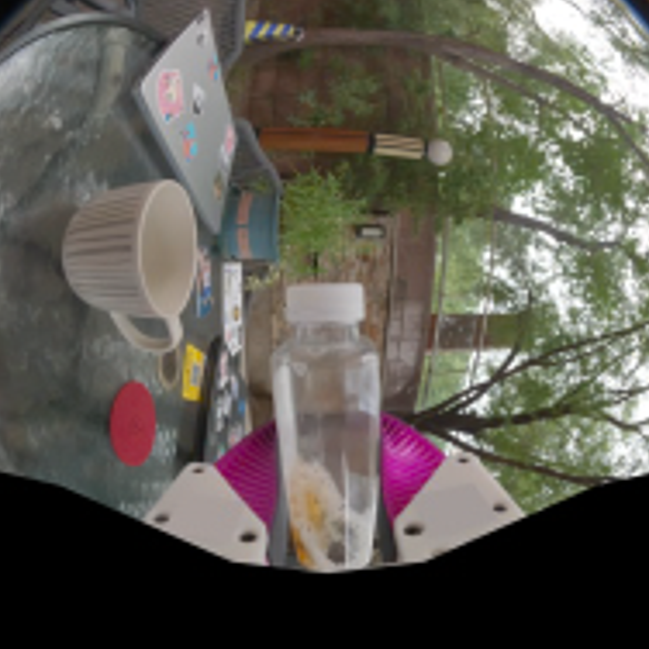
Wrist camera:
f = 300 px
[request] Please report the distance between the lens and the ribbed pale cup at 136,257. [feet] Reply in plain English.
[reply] From the look of it, the ribbed pale cup at 136,257 is 0.5 feet from the camera.
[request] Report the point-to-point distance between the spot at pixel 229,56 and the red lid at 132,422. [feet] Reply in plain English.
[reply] The spot at pixel 229,56 and the red lid at 132,422 sit about 2.5 feet from each other.
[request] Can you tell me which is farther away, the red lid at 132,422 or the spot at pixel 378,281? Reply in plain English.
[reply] Ranking the red lid at 132,422 and the spot at pixel 378,281 by depth, the farther comes out as the spot at pixel 378,281.
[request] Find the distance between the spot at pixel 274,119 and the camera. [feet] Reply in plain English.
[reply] The camera sees the spot at pixel 274,119 at a depth of 8.3 feet.
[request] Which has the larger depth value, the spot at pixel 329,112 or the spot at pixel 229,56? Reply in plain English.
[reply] Between the spot at pixel 329,112 and the spot at pixel 229,56, the more distant from the lens is the spot at pixel 329,112.
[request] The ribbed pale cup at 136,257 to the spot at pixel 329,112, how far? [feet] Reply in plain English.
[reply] The direct distance between the ribbed pale cup at 136,257 and the spot at pixel 329,112 works out to 9.6 feet.
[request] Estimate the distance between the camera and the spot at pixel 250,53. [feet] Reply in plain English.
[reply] The image puts the spot at pixel 250,53 at a depth of 6.9 feet.
